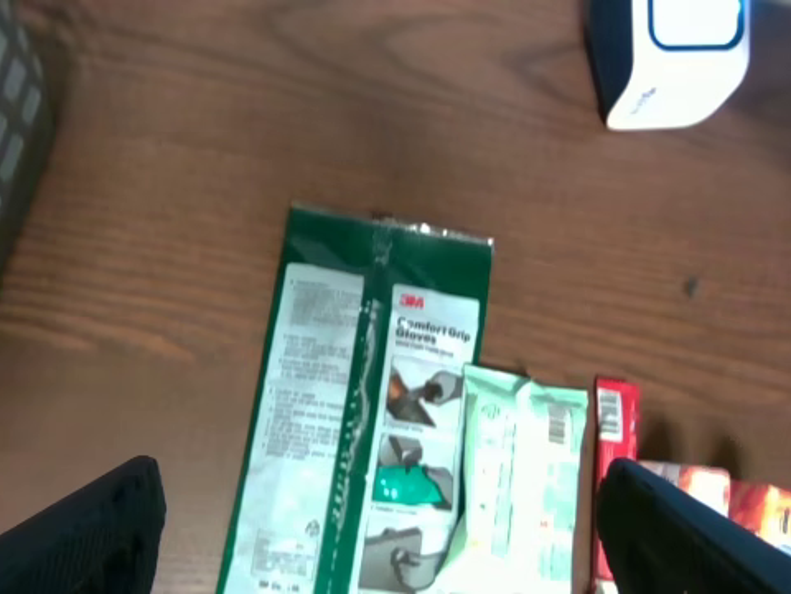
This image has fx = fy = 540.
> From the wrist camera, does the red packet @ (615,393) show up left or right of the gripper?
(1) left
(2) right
2
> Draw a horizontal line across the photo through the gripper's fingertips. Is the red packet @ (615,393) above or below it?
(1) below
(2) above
2
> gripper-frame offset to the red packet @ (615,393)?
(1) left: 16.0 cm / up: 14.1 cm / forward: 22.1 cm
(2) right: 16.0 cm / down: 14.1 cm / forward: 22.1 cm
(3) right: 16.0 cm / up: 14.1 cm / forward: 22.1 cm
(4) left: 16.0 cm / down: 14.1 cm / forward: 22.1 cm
2
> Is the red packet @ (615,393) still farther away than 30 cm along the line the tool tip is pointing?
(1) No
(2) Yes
1
